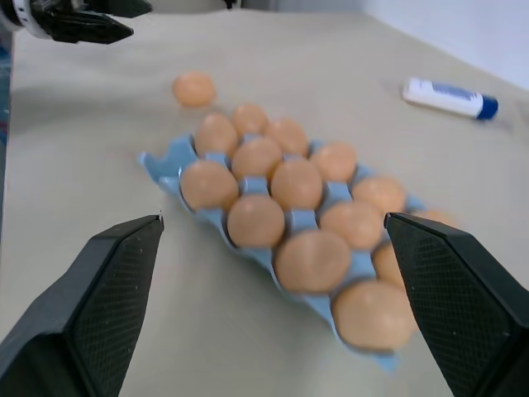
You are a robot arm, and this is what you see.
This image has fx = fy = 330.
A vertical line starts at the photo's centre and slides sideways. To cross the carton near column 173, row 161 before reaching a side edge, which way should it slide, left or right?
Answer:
left
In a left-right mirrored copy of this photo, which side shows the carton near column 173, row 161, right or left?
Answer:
right
